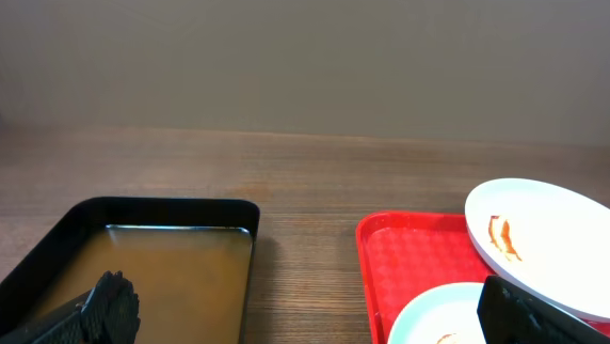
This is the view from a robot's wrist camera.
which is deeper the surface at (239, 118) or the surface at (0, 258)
surface at (239, 118)
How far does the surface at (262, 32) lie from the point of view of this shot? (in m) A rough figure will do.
0.54
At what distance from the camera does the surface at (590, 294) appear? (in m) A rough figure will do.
0.32
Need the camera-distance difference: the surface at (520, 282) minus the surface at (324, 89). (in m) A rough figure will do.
-0.28
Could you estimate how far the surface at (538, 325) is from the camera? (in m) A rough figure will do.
0.07
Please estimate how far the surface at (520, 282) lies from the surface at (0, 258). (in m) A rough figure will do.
0.49
